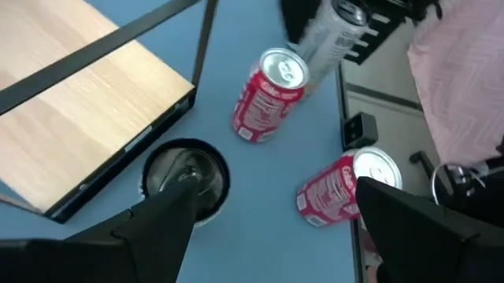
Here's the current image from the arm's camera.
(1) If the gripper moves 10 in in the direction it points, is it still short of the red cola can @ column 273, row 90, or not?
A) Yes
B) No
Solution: B
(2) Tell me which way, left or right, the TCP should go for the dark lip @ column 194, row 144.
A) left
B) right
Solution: A
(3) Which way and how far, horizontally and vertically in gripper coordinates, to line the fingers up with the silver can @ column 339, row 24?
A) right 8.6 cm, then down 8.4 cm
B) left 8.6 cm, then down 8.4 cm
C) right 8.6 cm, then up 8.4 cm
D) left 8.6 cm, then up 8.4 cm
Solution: C
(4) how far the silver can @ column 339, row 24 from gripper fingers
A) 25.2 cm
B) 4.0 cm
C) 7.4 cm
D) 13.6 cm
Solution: A
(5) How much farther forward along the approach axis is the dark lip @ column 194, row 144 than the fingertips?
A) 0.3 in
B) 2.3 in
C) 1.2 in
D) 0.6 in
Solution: B
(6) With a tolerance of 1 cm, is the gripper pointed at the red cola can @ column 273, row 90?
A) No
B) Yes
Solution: A
